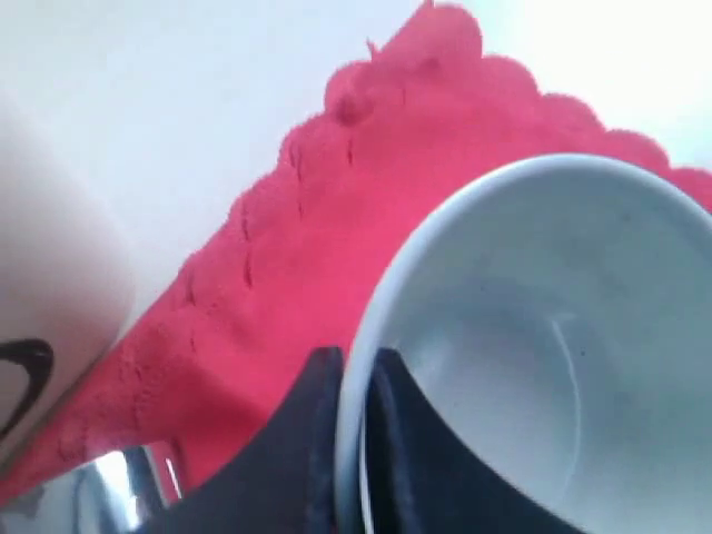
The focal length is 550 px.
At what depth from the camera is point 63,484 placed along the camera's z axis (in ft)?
0.56

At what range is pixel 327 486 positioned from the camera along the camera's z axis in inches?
2.83

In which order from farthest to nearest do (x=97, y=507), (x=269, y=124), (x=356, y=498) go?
(x=269, y=124), (x=97, y=507), (x=356, y=498)

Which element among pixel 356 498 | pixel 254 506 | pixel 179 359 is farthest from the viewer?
pixel 179 359

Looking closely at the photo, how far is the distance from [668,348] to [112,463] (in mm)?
166

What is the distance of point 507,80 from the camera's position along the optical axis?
289 mm

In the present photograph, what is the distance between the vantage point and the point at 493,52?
30.3 centimetres

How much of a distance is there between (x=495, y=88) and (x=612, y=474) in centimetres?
20.1

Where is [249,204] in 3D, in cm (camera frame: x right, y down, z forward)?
(-4.9, -1.8, 25.6)

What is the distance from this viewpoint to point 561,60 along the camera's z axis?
0.980ft

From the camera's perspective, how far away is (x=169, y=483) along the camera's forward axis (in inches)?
7.25

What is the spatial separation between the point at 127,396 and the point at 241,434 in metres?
0.05

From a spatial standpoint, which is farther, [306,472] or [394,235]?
[394,235]

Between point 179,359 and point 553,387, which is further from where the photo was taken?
point 179,359

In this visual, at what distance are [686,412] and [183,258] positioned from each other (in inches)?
8.12

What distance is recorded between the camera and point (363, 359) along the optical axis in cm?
10.0

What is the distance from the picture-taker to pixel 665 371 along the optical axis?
14.2 cm

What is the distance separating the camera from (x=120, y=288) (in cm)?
24.9

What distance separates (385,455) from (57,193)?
0.784ft

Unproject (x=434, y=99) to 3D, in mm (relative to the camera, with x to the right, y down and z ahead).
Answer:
(41, -72, 279)

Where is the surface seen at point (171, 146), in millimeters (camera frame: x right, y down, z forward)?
(-94, -50, 285)

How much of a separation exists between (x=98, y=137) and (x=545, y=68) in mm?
239

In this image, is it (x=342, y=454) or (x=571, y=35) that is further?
(x=571, y=35)
